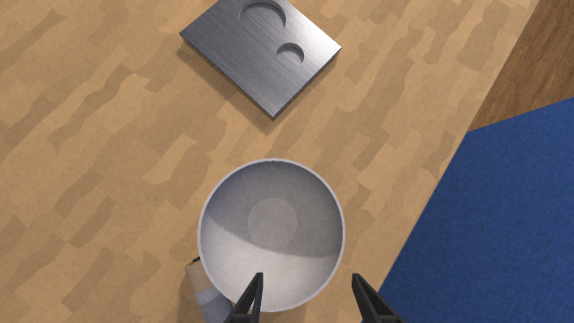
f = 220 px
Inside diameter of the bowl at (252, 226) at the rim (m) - 0.08 m
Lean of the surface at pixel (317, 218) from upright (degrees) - 38 deg
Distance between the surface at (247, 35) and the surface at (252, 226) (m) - 0.15 m
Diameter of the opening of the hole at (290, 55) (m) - 0.02 m
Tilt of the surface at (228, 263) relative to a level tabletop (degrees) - 63 deg
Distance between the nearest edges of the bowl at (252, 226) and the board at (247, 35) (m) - 0.04 m
